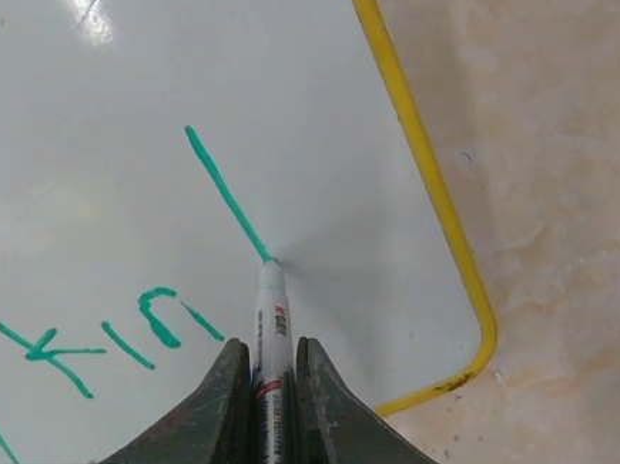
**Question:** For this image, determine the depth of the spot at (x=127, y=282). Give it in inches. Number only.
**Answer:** 8.3

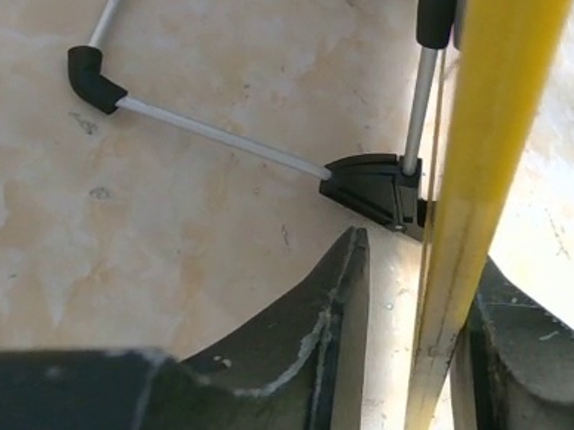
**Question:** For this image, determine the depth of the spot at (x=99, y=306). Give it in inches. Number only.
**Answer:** 8.4

